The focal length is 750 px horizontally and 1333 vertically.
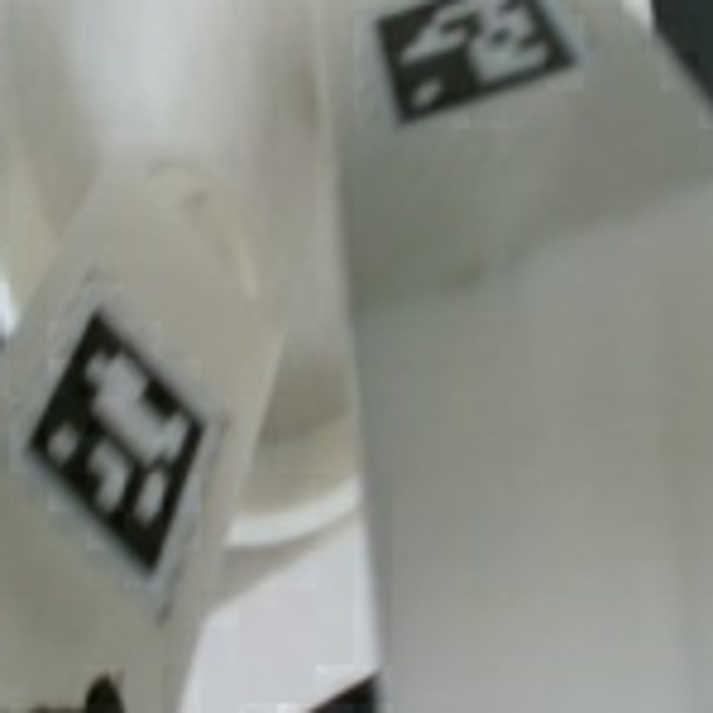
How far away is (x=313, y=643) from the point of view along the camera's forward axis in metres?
0.166

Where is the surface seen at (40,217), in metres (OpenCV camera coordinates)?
(-0.063, -0.016, 0.156)

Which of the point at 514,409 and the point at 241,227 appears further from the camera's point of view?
the point at 241,227

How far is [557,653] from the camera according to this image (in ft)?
0.241

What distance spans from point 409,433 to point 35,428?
0.068 m

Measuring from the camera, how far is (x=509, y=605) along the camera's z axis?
7.2 cm

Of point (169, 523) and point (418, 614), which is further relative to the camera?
point (169, 523)

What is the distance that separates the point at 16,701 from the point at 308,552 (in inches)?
2.80

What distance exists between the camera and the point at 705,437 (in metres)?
0.068

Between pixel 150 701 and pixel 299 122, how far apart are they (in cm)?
8.0

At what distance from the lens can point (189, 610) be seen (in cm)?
11.8

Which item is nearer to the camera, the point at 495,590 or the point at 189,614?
the point at 495,590

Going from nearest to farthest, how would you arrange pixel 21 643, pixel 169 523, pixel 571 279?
pixel 571 279
pixel 21 643
pixel 169 523

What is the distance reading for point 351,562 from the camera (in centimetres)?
16.0

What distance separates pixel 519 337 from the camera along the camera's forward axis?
0.216 ft

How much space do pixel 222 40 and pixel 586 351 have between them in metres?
0.112

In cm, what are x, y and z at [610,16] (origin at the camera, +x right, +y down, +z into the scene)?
(3.0, -2.3, 8.8)

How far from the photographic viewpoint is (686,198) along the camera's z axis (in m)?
0.063

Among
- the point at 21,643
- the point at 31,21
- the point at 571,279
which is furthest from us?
the point at 31,21

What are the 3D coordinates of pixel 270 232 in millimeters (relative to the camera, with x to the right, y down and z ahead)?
(-19, -16, 169)

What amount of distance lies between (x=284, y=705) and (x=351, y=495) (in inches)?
1.28

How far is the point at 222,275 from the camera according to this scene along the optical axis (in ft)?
0.487
